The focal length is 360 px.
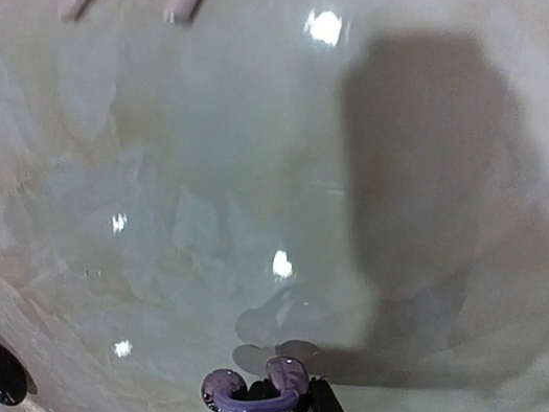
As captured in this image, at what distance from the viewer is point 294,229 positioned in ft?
0.28

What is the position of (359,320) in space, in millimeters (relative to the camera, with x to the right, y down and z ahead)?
(22, 30, 88)

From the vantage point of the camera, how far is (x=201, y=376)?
0.370 feet

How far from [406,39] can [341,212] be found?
0.04 m

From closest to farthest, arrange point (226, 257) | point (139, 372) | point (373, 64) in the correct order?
point (373, 64), point (226, 257), point (139, 372)

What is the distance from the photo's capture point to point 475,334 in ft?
0.26

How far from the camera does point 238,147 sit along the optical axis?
8.1cm

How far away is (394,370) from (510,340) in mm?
34

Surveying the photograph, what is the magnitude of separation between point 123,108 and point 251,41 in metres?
0.04

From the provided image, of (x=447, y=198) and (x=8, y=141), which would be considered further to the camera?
(x=8, y=141)

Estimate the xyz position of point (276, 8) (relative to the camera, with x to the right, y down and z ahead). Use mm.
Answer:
(0, -42, 68)

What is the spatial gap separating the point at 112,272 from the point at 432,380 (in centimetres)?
10.5

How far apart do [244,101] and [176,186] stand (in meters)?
0.03

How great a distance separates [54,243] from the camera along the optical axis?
112mm

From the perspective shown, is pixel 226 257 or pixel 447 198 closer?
pixel 447 198

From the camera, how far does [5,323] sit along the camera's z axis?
0.15 meters

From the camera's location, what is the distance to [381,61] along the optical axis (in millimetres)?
66

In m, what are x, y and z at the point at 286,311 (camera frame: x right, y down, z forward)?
(0.003, 0.028, 0.093)

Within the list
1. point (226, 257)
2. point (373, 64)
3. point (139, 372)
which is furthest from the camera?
point (139, 372)

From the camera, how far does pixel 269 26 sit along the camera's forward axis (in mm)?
70

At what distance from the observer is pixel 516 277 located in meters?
0.07

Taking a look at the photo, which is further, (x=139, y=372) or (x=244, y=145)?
(x=139, y=372)

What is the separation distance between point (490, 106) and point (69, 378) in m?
0.20
